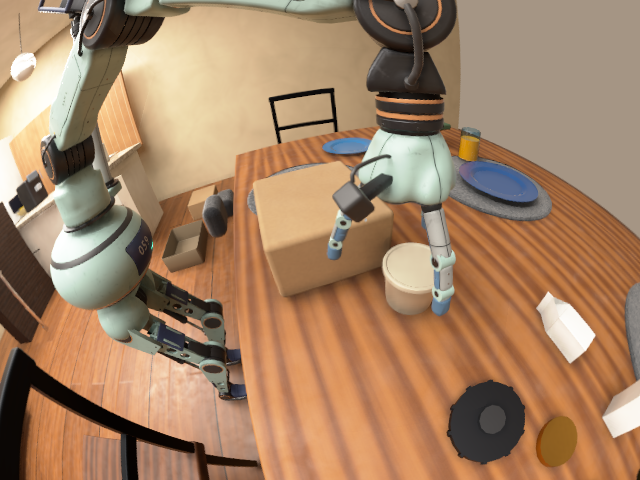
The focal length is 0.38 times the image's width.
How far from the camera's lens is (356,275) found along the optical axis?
1.520 feet

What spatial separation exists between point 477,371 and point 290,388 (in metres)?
0.278

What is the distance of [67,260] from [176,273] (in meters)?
1.441

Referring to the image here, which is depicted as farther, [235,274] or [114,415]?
[235,274]

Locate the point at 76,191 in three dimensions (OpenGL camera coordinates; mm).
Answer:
(-532, 106, -340)

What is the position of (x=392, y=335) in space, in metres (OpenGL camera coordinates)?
(0.114, -0.150, -0.354)

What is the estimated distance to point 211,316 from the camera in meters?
0.819

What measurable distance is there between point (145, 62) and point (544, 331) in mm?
3598

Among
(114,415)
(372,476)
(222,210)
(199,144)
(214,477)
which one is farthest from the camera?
(199,144)

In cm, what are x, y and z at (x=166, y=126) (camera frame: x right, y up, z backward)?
(-185.8, 137.4, -234.8)

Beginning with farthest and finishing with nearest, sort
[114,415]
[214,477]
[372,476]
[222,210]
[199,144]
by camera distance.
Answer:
[199,144] → [222,210] → [214,477] → [114,415] → [372,476]

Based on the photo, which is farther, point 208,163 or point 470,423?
point 208,163

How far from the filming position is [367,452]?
0.726 ft

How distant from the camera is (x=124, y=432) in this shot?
225 millimetres

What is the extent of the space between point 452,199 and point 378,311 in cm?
44.0

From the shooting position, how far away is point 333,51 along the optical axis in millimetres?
2404

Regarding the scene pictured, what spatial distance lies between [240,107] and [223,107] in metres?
0.207

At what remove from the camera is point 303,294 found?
443mm

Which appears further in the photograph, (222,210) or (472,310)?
(222,210)

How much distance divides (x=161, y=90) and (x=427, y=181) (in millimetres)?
3198

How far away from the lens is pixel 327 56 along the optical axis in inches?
95.63

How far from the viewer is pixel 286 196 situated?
461mm

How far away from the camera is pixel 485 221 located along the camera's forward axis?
53.7 centimetres
